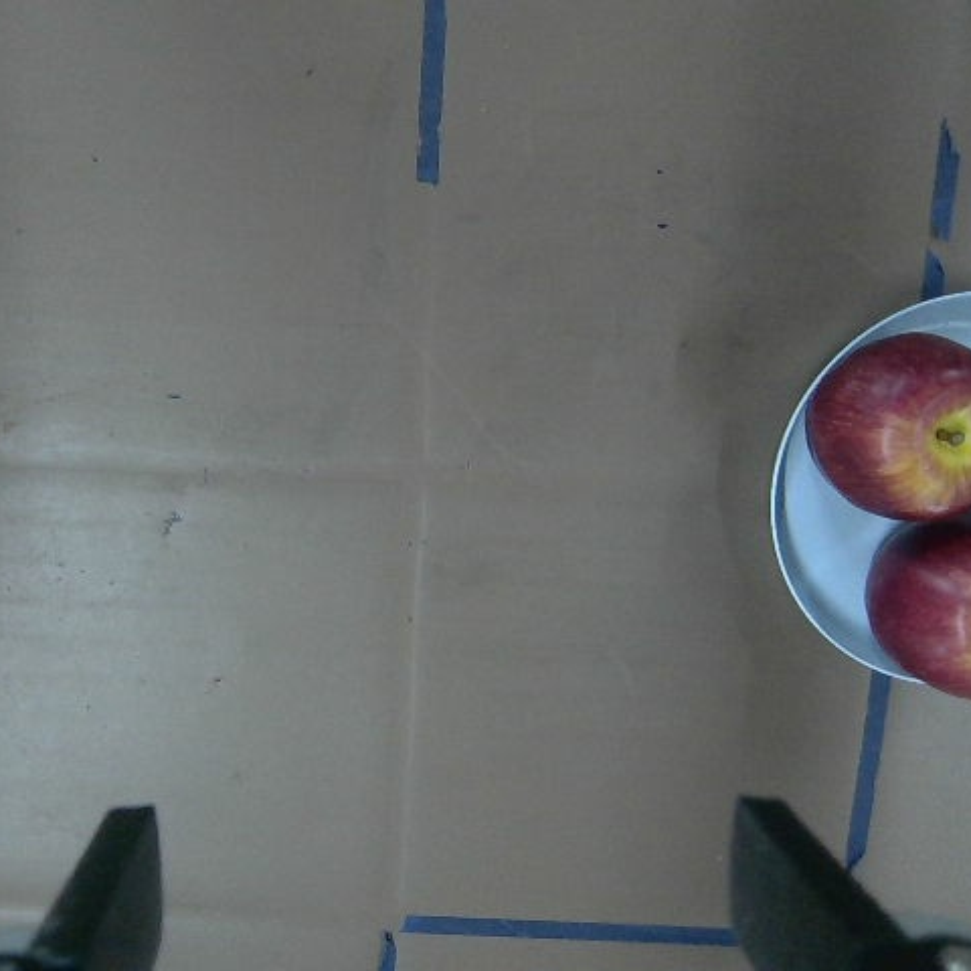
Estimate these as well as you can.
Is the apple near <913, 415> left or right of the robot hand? Easy: right.
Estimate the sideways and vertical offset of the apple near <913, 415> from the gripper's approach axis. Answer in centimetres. The gripper should go 20.4 cm right and 6.6 cm up.
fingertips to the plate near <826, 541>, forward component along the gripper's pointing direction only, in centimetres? Approx. 29.0 cm.
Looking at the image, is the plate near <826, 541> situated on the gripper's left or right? Right, I think.
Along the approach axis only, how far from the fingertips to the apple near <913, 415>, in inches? Looks like 8.6 in.
